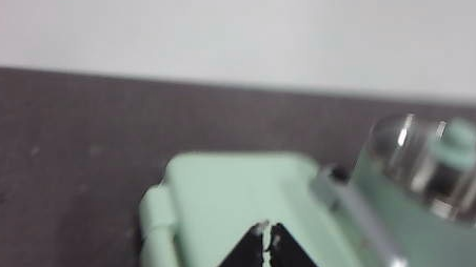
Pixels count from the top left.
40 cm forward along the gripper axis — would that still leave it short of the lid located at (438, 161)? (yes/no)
no
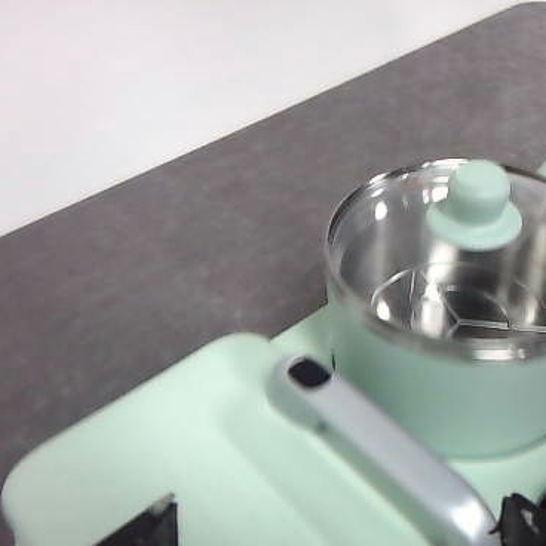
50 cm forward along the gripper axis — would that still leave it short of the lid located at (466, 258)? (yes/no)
no
